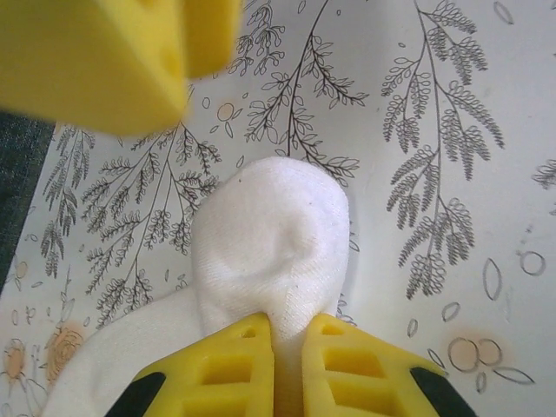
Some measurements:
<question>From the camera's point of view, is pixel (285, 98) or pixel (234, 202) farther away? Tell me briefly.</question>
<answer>Given pixel (234, 202) and pixel (285, 98), the farther one from the lens is pixel (285, 98).</answer>
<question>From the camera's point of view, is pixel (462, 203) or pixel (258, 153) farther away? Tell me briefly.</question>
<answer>Given pixel (258, 153) and pixel (462, 203), the farther one from the lens is pixel (258, 153).</answer>
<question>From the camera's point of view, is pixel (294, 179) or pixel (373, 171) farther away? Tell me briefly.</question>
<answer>Given pixel (373, 171) and pixel (294, 179), the farther one from the lens is pixel (373, 171).</answer>
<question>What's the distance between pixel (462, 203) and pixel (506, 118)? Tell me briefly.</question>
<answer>distance from pixel (462, 203) to pixel (506, 118) is roughly 1.2 inches</answer>
